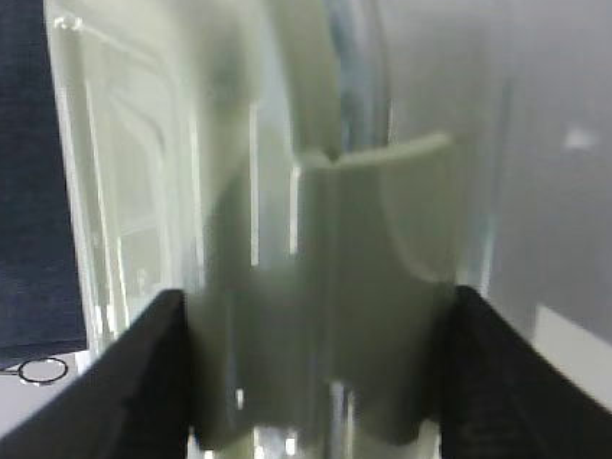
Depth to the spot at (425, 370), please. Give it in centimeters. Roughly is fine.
11 centimeters
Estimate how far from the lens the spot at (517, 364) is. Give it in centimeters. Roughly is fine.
9 centimeters
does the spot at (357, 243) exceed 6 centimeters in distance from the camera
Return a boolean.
True
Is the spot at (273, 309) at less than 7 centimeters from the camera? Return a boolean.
False
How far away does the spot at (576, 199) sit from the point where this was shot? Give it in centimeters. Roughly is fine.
12 centimeters
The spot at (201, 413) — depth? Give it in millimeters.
112 millimeters
